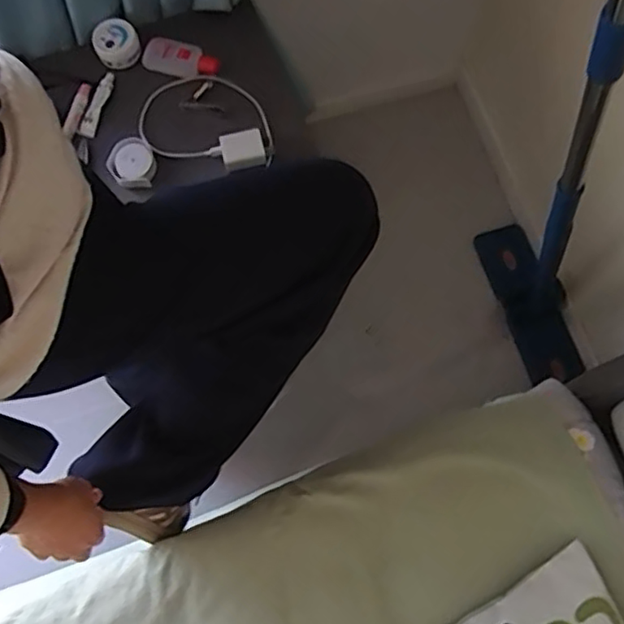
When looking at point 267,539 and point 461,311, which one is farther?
point 461,311

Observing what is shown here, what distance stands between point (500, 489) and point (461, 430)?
8.2 cm

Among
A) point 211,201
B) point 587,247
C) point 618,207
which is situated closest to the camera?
point 211,201

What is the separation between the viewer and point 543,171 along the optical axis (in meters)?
1.211

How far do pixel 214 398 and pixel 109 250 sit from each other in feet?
0.640

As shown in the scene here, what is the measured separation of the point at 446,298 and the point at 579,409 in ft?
1.809

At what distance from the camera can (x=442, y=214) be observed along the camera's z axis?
1.332m

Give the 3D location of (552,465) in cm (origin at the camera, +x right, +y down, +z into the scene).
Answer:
(27.5, 17.5, 69.7)

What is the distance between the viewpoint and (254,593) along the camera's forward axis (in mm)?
702

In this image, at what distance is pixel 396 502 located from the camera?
718mm

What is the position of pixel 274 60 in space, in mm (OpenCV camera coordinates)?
(-62, -411, 998)

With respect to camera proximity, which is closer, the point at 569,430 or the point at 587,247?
the point at 569,430

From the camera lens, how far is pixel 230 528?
2.381 ft

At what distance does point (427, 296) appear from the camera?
1.289 m

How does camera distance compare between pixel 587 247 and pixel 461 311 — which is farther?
pixel 461 311

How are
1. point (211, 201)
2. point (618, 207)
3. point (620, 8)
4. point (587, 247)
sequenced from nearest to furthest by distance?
1. point (620, 8)
2. point (211, 201)
3. point (618, 207)
4. point (587, 247)

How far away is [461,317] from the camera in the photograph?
126.6 cm

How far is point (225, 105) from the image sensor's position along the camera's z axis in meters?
0.921

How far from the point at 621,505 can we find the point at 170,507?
1.696ft

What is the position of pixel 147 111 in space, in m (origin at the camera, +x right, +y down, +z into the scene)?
(-0.248, -0.302, 0.921)

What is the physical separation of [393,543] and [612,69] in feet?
1.746

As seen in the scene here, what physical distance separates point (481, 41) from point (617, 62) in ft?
2.468

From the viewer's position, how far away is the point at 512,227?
1.303m
